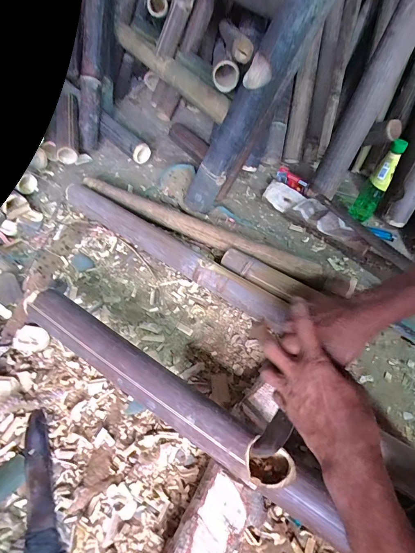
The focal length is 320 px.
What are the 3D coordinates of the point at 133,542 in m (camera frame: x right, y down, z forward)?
(-0.097, 0.349, 0.413)

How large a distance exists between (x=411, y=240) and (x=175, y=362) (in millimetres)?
681

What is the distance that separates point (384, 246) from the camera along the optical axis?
747mm

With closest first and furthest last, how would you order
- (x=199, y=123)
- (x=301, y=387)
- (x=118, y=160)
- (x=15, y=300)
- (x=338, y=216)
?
(x=301, y=387), (x=15, y=300), (x=338, y=216), (x=118, y=160), (x=199, y=123)

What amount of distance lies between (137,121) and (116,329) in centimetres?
77.7

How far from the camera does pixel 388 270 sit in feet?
2.460

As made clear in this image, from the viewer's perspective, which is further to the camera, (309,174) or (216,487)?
(309,174)

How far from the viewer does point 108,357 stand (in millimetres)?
454

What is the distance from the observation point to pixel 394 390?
55.9 cm

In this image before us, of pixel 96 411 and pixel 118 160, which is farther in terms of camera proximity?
pixel 118 160

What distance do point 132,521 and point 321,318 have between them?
0.370 m

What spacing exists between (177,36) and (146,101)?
36.5 cm

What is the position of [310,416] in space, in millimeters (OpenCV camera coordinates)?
(106, 145, 326)

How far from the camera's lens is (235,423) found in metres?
0.423

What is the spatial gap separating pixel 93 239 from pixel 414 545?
2.317 feet

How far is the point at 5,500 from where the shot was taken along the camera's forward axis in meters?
0.423

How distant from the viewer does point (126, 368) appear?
0.449 meters

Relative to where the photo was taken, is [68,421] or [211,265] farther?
[211,265]

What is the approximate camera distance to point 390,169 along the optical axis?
0.719 meters

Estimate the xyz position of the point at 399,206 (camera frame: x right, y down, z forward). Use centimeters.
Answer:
(48.5, -17.7, 79.5)

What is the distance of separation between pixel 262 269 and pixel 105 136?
0.649 m

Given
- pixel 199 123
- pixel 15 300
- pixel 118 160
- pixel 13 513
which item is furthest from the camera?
pixel 199 123

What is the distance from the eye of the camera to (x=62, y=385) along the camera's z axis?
52.3 centimetres
